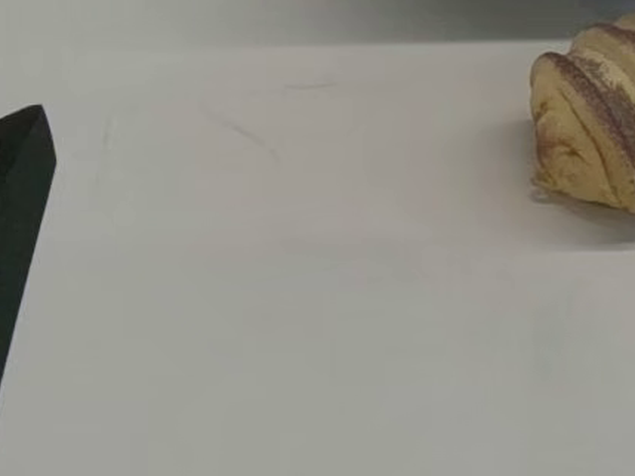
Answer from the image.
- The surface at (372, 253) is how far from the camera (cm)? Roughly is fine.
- 28 centimeters
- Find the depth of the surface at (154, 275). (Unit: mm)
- 273 millimeters
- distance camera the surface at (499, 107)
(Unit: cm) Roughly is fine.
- 32 centimeters
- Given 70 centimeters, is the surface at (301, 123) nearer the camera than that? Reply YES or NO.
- YES
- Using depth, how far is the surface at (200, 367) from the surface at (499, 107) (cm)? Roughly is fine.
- 14 centimeters
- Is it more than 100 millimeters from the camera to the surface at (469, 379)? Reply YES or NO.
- YES
